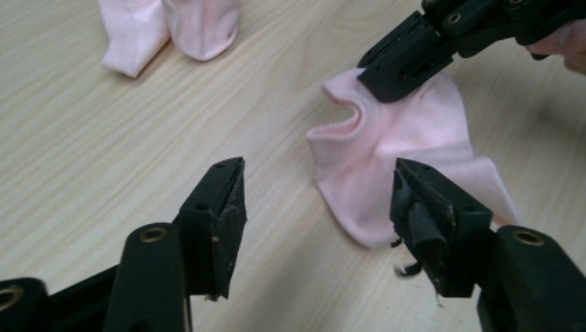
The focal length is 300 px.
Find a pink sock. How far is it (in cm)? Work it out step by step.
Position in the image: (413, 127)
Endpoints: (316, 166), (469, 140)
Apparent size = √((469 - 316)² + (166 - 140)²) = 155 px
True size ≈ 8.3 cm
Depth = focal length · true size / apparent size = 300 · 8.3 / 155 = 16.1 cm
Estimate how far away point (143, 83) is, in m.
0.20
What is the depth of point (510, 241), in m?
0.06
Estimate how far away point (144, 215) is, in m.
0.16
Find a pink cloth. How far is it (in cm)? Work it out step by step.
Position in the image: (141, 21)
Endpoints: (109, 38), (234, 38)
Apparent size = 234 - 109 = 125 px
True size ≈ 8.0 cm
Depth = focal length · true size / apparent size = 300 · 8.0 / 125 = 19.2 cm
